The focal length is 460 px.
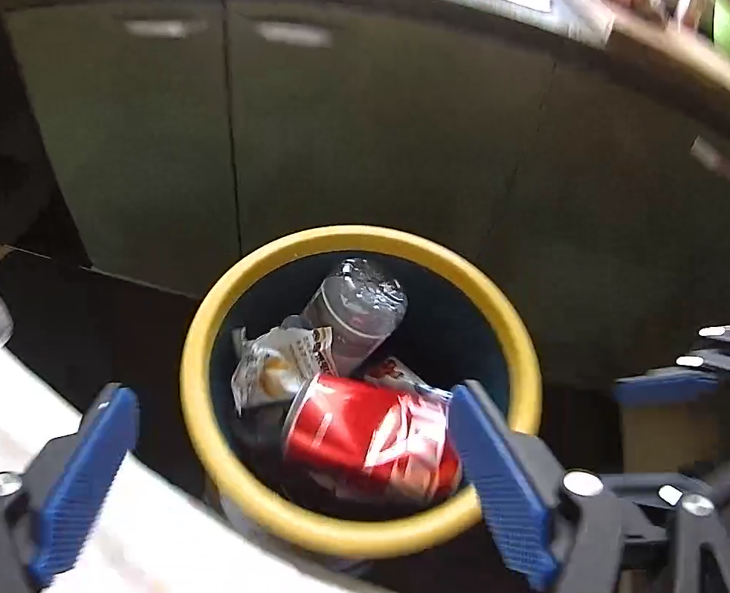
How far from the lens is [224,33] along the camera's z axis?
1.567 ft

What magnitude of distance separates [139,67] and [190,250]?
0.39m

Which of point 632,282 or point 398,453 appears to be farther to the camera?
point 632,282

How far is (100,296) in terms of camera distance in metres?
0.96

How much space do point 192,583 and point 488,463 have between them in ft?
0.44

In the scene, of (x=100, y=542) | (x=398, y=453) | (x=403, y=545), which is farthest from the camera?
(x=398, y=453)

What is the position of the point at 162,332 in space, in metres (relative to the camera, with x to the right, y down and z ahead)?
(-0.443, 0.083, 0.936)

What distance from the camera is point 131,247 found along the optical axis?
2.820ft

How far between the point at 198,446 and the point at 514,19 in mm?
498

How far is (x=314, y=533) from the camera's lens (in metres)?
0.21

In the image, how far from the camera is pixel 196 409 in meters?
0.24

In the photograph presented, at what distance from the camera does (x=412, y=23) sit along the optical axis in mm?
442

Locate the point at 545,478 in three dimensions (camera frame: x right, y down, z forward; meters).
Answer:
(0.038, 0.036, 0.083)

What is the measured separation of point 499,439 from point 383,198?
1.915 feet

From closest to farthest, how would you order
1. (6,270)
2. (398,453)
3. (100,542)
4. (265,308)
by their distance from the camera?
1. (100,542)
2. (398,453)
3. (265,308)
4. (6,270)

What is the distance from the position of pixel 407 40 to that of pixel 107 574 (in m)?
0.54

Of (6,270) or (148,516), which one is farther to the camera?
(6,270)

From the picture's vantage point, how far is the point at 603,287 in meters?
0.72

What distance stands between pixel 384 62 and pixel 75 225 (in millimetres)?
752

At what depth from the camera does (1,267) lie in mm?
953

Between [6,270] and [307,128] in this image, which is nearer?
[307,128]

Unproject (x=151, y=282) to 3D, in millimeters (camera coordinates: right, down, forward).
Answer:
(-481, -30, 955)

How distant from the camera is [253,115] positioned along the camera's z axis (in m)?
0.57
